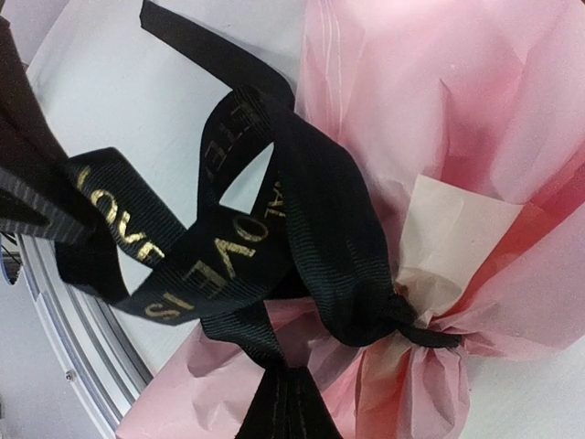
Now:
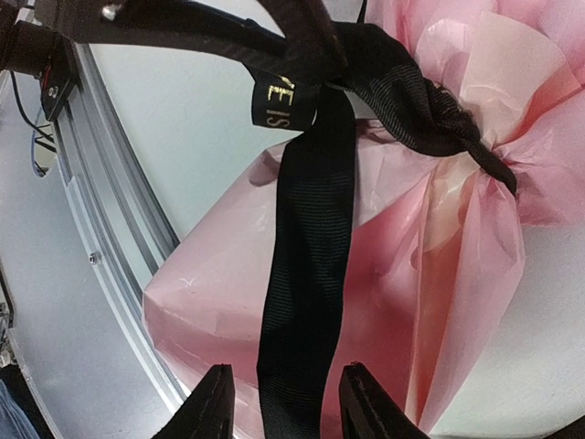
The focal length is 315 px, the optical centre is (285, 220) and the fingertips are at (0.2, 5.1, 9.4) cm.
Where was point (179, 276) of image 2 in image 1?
[142, 430]
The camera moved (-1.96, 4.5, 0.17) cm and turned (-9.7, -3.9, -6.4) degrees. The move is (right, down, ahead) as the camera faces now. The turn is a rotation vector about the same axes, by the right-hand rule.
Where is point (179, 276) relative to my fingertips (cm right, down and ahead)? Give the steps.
Match in image 1: (142, 430)
Lens distortion: too large to triangulate
Estimated depth ≈ 12.9 cm
Right of the camera ≈ -4.6 cm
Down from the camera ≈ 2.4 cm
Offset = (right, down, depth) - fingertips = (-4.6, 2.4, 12.9) - (0.2, 5.1, 9.4) = (-4.8, -2.7, 3.5) cm
Would closing now pinch that exact spot? no
